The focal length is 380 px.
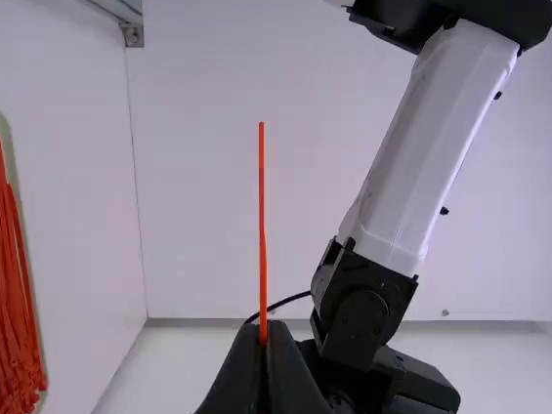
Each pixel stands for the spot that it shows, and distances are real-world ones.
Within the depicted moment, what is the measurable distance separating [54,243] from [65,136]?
6.09 inches

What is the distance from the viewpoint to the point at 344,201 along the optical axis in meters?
0.85

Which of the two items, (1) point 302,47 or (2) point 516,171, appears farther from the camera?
(2) point 516,171

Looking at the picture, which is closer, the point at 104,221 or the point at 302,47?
the point at 104,221

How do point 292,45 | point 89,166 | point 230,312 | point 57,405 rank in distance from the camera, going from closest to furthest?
point 57,405 < point 89,166 < point 292,45 < point 230,312

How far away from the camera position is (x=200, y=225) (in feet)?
2.83

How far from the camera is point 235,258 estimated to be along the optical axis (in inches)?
34.93

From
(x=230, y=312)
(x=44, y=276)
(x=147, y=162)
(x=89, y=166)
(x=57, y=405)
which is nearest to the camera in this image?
(x=44, y=276)

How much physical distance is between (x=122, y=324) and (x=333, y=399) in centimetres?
62.4

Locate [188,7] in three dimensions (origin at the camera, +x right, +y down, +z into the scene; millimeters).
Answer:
(-175, -397, 748)

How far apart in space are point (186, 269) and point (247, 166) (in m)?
0.28

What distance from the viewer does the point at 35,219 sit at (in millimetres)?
472

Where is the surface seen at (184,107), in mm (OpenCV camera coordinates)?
(-193, -208, 796)

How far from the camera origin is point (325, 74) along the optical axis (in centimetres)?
78.5

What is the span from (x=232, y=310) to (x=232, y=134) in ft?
1.37

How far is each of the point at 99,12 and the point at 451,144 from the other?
62.8 centimetres

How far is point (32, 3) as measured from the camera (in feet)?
1.50

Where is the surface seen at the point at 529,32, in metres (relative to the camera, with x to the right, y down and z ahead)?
(0.166, -0.115, 0.254)

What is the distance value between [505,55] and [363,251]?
16.3cm

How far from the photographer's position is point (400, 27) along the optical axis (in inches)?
12.21

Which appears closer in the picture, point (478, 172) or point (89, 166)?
point (89, 166)

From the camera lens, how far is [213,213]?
0.86m

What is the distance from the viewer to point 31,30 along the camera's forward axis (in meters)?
0.46
